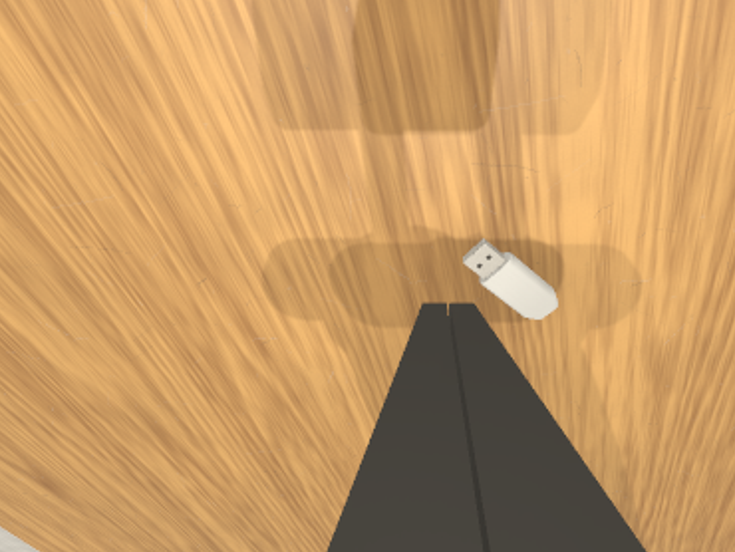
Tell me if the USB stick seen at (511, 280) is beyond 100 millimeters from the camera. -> yes
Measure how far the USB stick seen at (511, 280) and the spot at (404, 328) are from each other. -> 56 millimeters
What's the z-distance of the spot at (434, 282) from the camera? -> 165 millimeters
